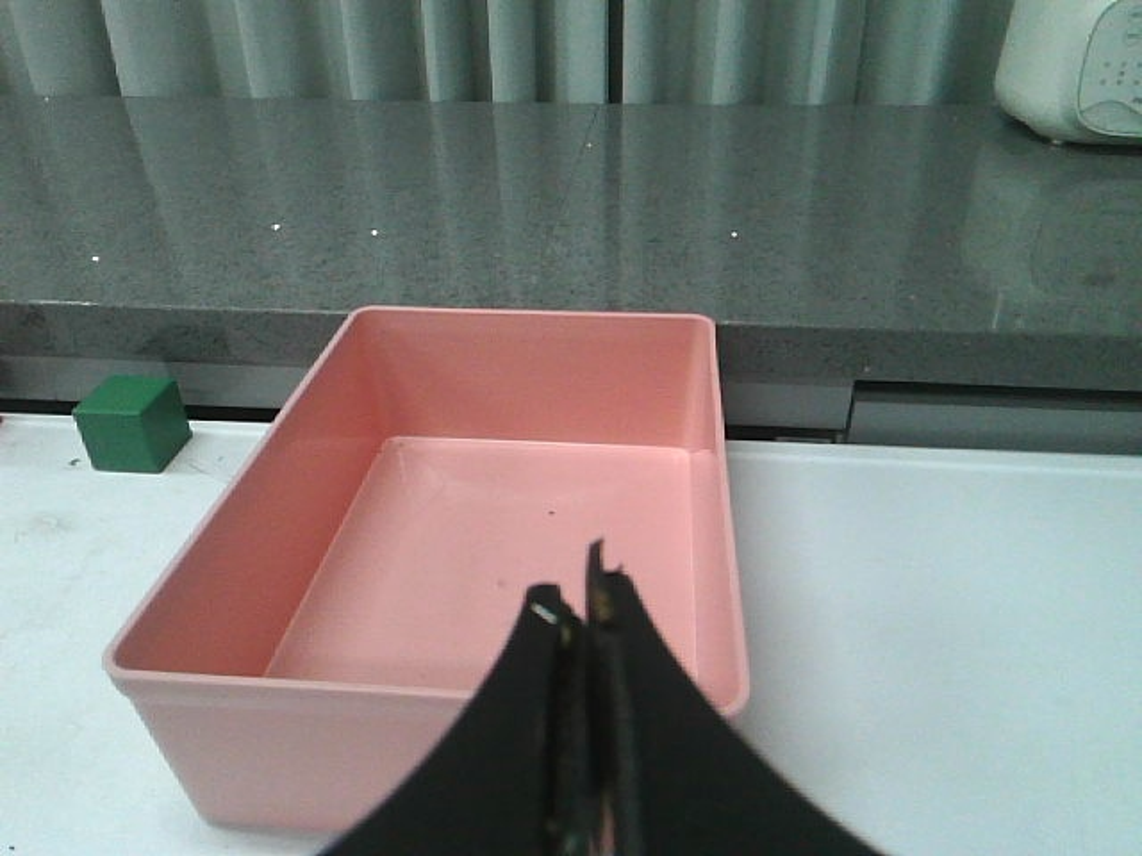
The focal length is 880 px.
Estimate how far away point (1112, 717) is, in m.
0.422
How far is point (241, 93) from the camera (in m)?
1.197
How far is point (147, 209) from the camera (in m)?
0.788
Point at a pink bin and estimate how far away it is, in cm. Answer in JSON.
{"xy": [446, 462], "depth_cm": 60.1}
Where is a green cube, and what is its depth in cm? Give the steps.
Position in the image: (132, 423)
Edge pixels: (132, 377), (132, 471)
Span in pixels = 471 - 377 = 94 px
Physical span ≈ 6.5 cm
Distance from the camera = focal length * physical span / span in pixels = 880 * 6.5 / 94 = 60.9 cm
